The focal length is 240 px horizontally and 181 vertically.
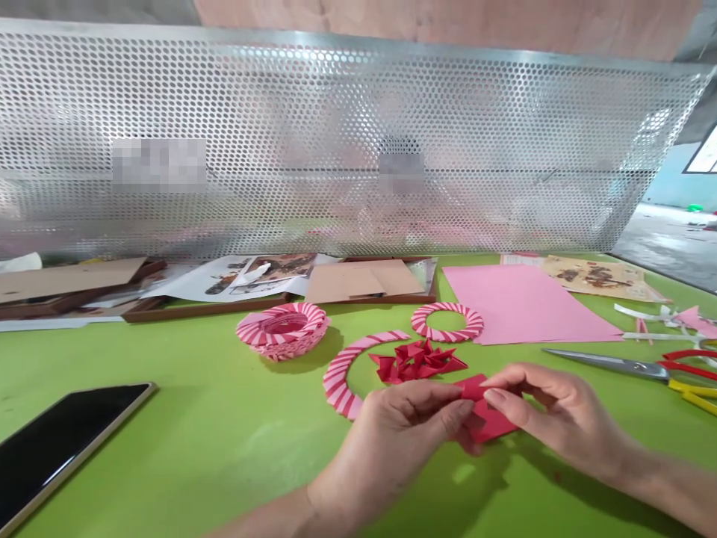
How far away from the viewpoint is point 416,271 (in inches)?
19.26

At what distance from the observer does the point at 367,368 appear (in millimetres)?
285

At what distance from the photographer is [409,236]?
2.560 ft

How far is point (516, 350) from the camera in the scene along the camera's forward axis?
266 mm

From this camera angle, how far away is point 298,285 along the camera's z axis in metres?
0.486

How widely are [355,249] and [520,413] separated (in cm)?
60.1

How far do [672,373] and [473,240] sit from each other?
1.977 ft

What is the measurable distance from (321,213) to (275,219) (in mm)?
181

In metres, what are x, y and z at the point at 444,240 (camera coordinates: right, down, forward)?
(0.282, -0.126, 0.733)

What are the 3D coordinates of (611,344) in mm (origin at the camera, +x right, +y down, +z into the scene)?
(333, 137, 240)

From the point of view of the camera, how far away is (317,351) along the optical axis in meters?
0.334

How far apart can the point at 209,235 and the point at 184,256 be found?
0.158 metres

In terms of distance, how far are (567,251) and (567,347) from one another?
0.493 metres

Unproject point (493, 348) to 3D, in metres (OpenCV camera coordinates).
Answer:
(0.175, 0.141, 0.278)

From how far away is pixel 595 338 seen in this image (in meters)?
0.254

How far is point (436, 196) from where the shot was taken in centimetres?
99.1

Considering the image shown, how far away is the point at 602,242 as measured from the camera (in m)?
0.501

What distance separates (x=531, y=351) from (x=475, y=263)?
1.069 feet
